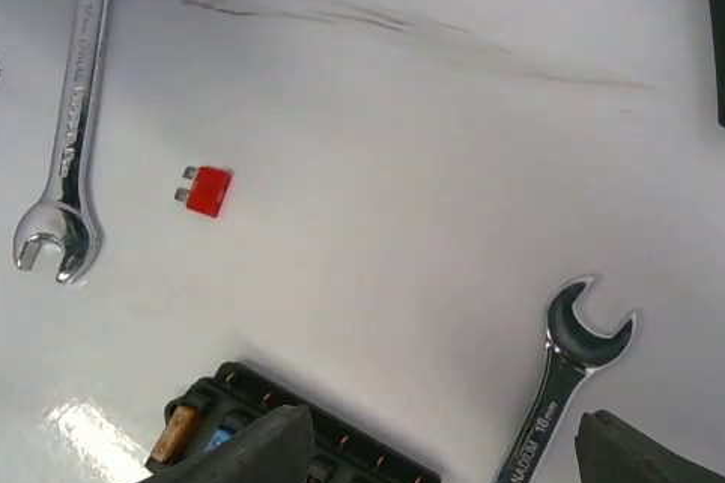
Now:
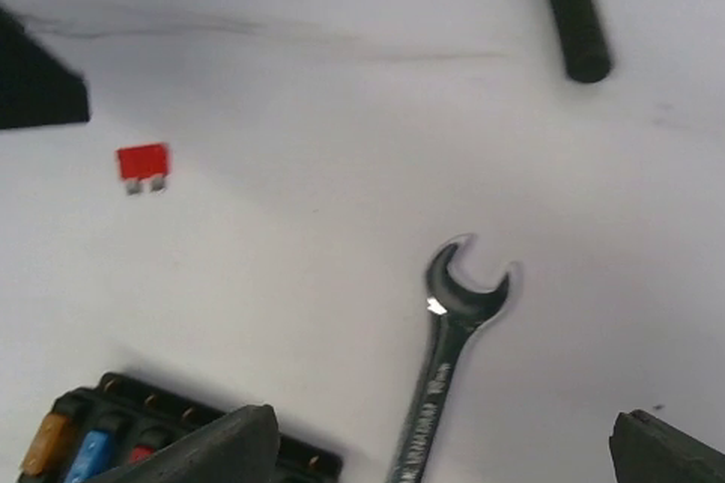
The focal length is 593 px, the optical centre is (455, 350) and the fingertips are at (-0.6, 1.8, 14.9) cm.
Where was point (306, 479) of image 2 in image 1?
out of view
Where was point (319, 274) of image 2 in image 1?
[442, 294]
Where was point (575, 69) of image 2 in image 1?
out of view
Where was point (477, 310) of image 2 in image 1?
[594, 354]
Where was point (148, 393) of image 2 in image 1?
[265, 390]
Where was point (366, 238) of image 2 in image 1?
[491, 264]
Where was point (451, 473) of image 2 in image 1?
out of view
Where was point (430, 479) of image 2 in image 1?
out of view
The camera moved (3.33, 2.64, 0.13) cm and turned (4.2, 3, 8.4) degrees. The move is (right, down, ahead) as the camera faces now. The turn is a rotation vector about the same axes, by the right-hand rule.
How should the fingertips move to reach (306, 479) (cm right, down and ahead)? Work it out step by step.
Same point in image 1: out of view, so can't triangulate
Estimated depth ≈ 19.5 cm
Right of the camera = (x − centre x) × depth ÷ focal length = (306 − 455) × 19.5 ÷ 593 = -4.9 cm
Down from the camera = (y − centre y) × depth ÷ focal length = (479 − 350) × 19.5 ÷ 593 = 4.2 cm
From the fingertips = (right, down, depth) − fingertips = (-4.9, 4.2, 19.5) − (-0.6, 1.8, 14.9) = (-4.3, 2.4, 4.6) cm
Between the fingers? no
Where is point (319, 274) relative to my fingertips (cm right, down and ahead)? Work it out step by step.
Same point in image 1: (442, 294)
Lens distortion: small
Corrected for the turn = (442, 294) rotated by (-4.2, -3, -8.4) degrees = (406, 342)
Disparity in x = 406 − 319 = 87 px
Pixels from centre = 406 − 455 = -49 px
Depth = (focal length × move right − pixels from centre × move ahead) ÷ disparity = (593 × 3.33 − (-49) × 0.13) ÷ 87 = (1974.69 − (-6.37)) ÷ 87 = 1981.06 ÷ 87 = 22.8 cm
Right of the camera = (x − centre x) × depth ÷ focal length = (319 − 455) × 22.8 ÷ 593 = -5.2 cm
Down from the camera = (y − centre y) × depth ÷ focal length = (274 − 350) × 22.8 ÷ 593 = -2.9 cm
From the fingertips = (right, down, depth) − fingertips = (-5.2, -2.9, 22.8) − (-0.6, 1.8, 14.9) = (-4.6, -4.7, 7.9) cm
Between the fingers? no
